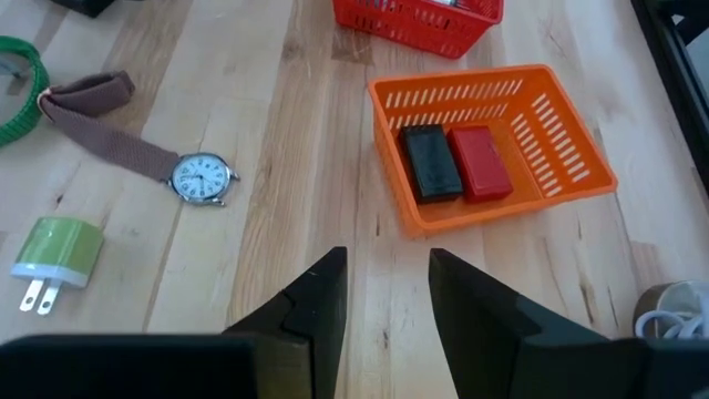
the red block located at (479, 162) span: 0.062 meters
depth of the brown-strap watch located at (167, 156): 0.258 meters
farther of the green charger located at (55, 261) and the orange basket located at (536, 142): the orange basket
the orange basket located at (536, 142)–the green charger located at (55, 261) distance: 0.340 meters
